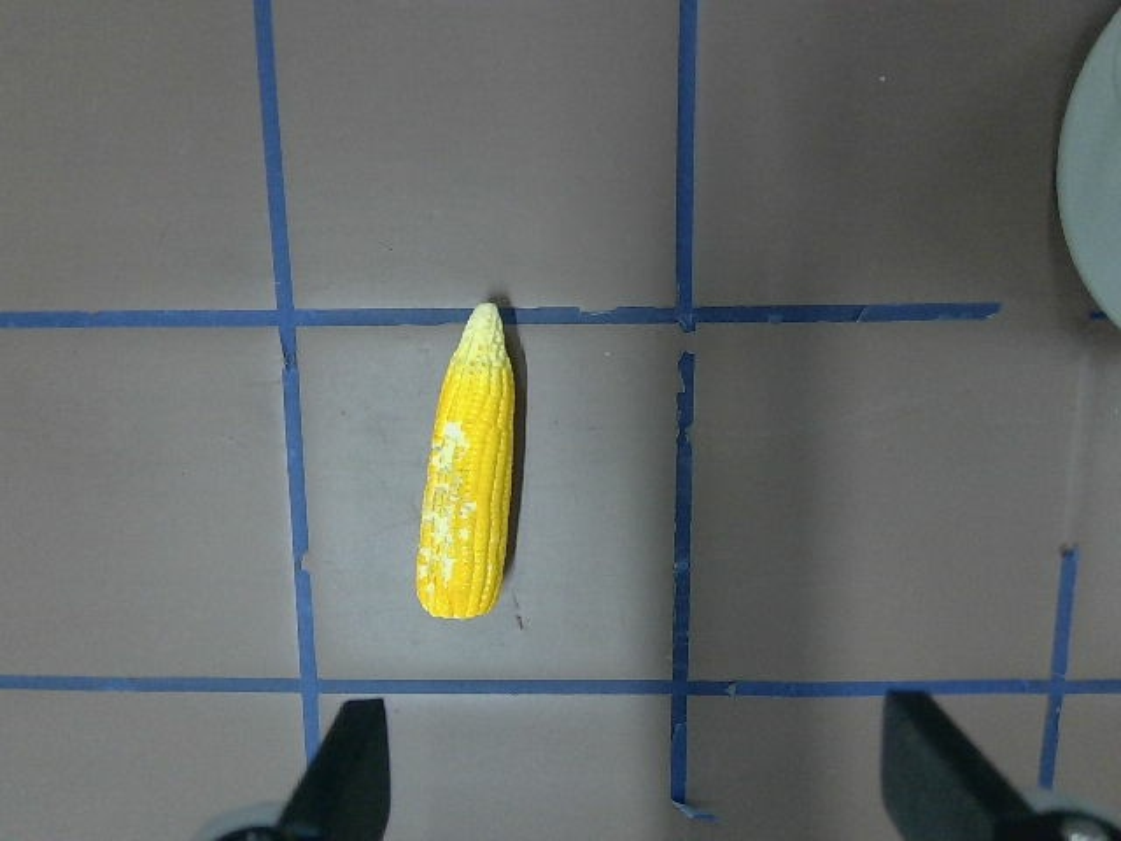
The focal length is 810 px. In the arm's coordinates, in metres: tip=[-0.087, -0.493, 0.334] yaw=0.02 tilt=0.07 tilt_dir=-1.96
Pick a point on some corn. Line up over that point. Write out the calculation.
Corn: pixel (465, 512)
Going straight down, the gripper lands at: (601, 424)
Offset right in the image ≈ -0.079 m
Offset up in the image ≈ -0.045 m
Image right, in the arm's axes = (cos(yaw), sin(yaw)) = (cos(0.02), sin(0.02)) = (1.000, 0.020)
Image up, in the arm's axes = (-sin(yaw), cos(yaw)) = (-0.020, 1.000)
Move = offset right × image right + offset up × image up = -0.079 × (1.000, 0.020) + (-0.045) × (-0.020, 1.000) = (-0.078, -0.047) m
New position = tip + move = (-0.087, -0.493) + (-0.078, -0.047) = (-0.165, -0.540) m
Distance to move = √((-0.078)² + (-0.047)²) = 0.091 m
Lined up to begin with (within 0.02 m)? 0.091 ≥ 0.02, so no
